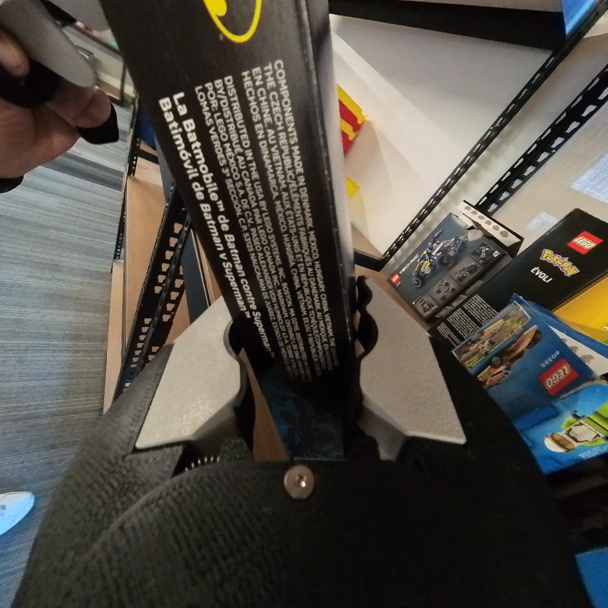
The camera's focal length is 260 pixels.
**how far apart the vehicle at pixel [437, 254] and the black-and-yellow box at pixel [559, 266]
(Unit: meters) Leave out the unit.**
0.248

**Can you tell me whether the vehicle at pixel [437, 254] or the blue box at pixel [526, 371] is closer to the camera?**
blue box

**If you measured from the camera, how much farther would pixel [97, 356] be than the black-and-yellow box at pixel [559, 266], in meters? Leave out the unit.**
0.967

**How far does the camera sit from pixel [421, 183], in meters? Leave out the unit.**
0.748

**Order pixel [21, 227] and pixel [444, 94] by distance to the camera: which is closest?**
pixel [444, 94]

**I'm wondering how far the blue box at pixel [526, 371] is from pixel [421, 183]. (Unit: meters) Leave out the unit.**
0.720

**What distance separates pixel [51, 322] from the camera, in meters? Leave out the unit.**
1.267

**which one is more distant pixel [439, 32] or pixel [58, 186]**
pixel [58, 186]

